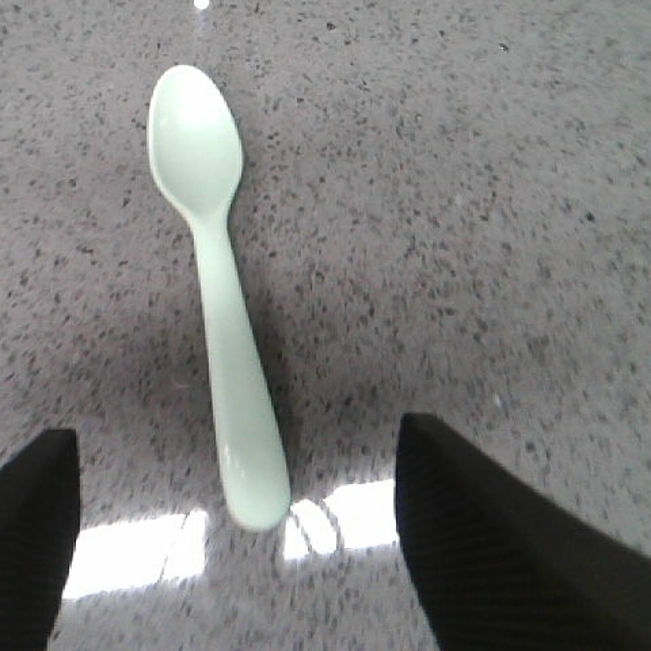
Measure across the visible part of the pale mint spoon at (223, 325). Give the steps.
Real span: about 16.2 cm
Endpoints: (180, 65), (258, 529)
Span in the image = sqrt((258 - 180)^2 + (529 - 65)^2) = 471 px
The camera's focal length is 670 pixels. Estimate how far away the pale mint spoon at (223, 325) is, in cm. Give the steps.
Distance = focal length * real span / span in the image = 670 * 16.2 / 471 = 23.0 cm
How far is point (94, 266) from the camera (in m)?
0.241
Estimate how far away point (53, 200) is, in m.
0.245
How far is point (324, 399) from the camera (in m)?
0.233
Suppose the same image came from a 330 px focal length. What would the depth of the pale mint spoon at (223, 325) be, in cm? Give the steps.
Distance = focal length * real span / span in the image = 330 * 16.2 / 471 = 11.4 cm
